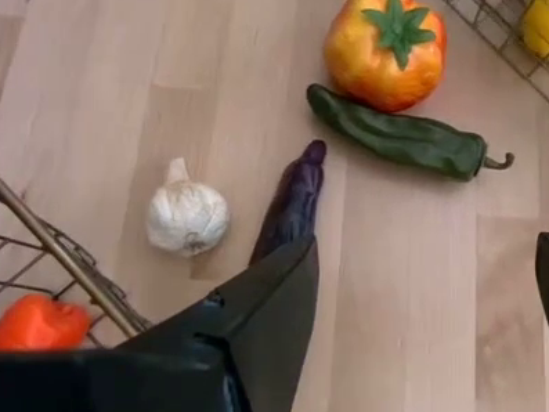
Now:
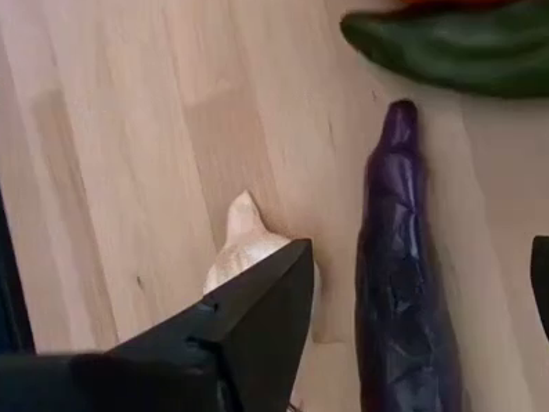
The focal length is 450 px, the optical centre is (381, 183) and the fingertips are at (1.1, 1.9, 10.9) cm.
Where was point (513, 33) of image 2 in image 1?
[393, 128]
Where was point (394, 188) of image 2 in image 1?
[306, 181]
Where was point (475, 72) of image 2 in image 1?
[370, 139]
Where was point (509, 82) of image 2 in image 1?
[383, 149]
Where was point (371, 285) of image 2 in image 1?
[275, 233]
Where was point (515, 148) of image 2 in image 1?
[369, 184]
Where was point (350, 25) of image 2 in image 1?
[315, 90]
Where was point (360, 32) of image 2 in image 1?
[319, 96]
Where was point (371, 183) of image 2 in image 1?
[292, 174]
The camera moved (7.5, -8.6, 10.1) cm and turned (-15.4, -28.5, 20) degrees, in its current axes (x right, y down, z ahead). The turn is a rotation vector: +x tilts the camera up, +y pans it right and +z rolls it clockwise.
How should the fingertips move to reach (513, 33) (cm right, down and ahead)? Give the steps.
Same point in image 1: (393, 128)
Lens distortion: small
With the camera's turn undone = (393, 128) rotated by (15.4, 28.5, -20) degrees = (598, -67)
Disparity in y = -67 − 33 = -100 px
Pixels from centre = -67 − 183 = -250 px
Depth = (focal length × move down − pixels from centre × move ahead) ÷ disparity = (450 × (-8.6) − (-250) × 10.1) ÷ (-100) = (-3870 − (-2525)) ÷ (-100) = -1345 ÷ (-100) = 13.4 cm
Right of the camera = (x − centre x) × depth ÷ focal length = (513 − 381) × 13.4 ÷ 450 = 3.9 cm
Down from the camera = (y − centre y) × depth ÷ focal length = (33 − 183) × 13.4 ÷ 450 = -4.5 cm
From the fingertips = (right, down, depth) − fingertips = (3.9, -4.5, 13.4) − (1.1, 1.9, 10.9) = (2.8, -6.4, 2.5) cm
Between the fingers? no
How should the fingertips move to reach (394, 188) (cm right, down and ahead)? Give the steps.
Same point in image 1: (306, 181)
Lens distortion: small
With the camera's turn undone = (306, 181) rotated by (15.4, 28.5, -20) degrees = (515, 41)
Disparity in y = 41 − 188 = -147 px
Pixels from centre = 41 − 183 = -142 px
Depth = (focal length × move down − pixels from centre × move ahead) ÷ disparity = (450 × (-8.6) − (-142) × 10.1) ÷ (-147) = (-3870 − (-1434.2)) ÷ (-147) = -2435.8 ÷ (-147) = 16.6 cm
Right of the camera = (x − centre x) × depth ÷ focal length = (394 − 381) × 16.6 ÷ 450 = 0.5 cm
Down from the camera = (y − centre y) × depth ÷ focal length = (188 − 183) × 16.6 ÷ 450 = 0.2 cm
From the fingertips = (right, down, depth) − fingertips = (0.5, 0.2, 16.6) − (1.1, 1.9, 10.9) = (-0.6, -1.7, 5.7) cm
Between the fingers? no
